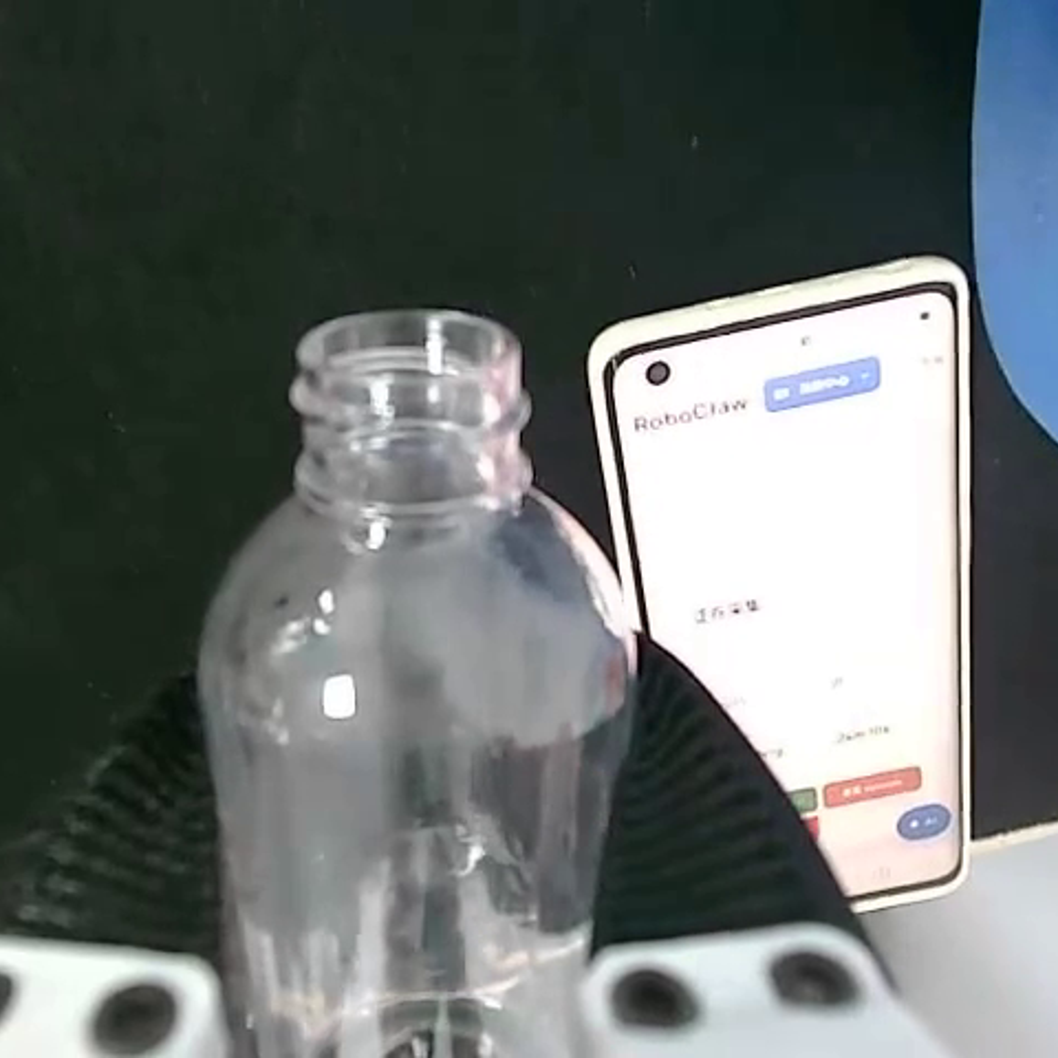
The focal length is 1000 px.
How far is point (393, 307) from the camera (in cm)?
19.9
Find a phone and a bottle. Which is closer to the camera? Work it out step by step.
Phone: pixel (783, 428), depth: about 20.8 cm
Bottle: pixel (417, 655), depth: about 10.1 cm
Depths: 10.1 < 20.8
Answer: bottle
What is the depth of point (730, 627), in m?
0.23
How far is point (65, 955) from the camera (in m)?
0.08
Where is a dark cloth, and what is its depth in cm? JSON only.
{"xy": [69, 219], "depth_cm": 18.8}
